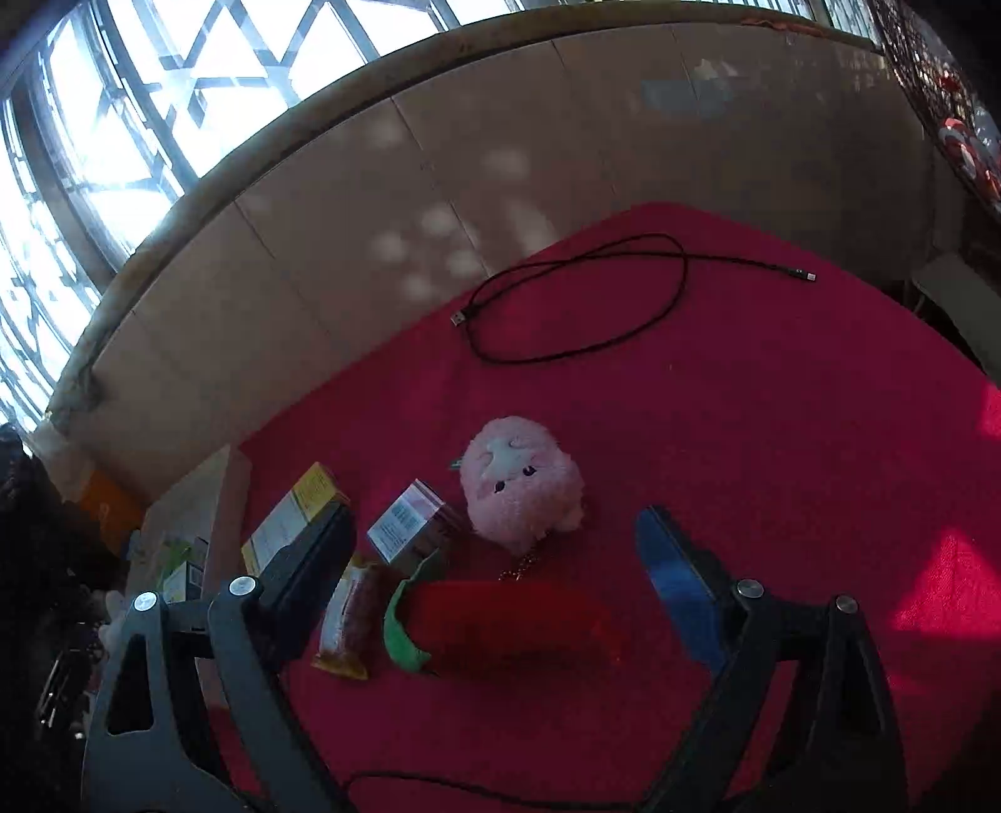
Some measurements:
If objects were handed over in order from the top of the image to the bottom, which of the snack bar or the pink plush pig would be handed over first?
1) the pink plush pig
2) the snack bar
1)
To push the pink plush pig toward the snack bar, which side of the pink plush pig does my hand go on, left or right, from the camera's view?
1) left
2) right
2)
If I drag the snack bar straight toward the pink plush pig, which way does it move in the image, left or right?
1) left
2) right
2)
